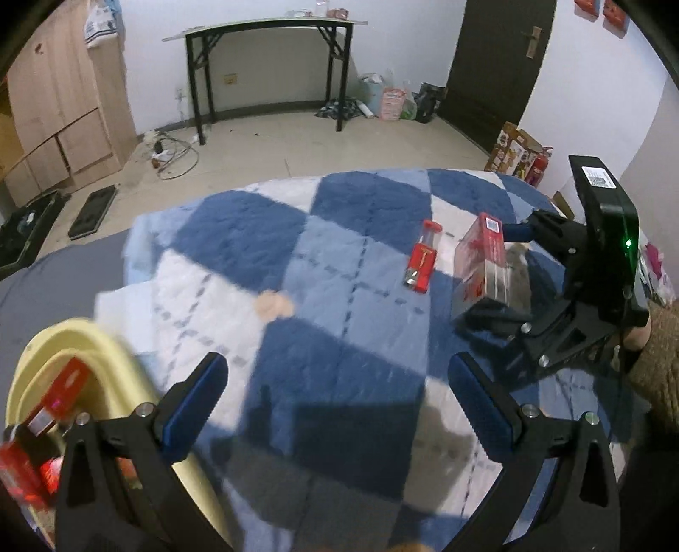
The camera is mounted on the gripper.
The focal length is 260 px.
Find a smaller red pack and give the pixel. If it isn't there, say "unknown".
x=422, y=263
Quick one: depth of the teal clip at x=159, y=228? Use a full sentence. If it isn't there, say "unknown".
unknown
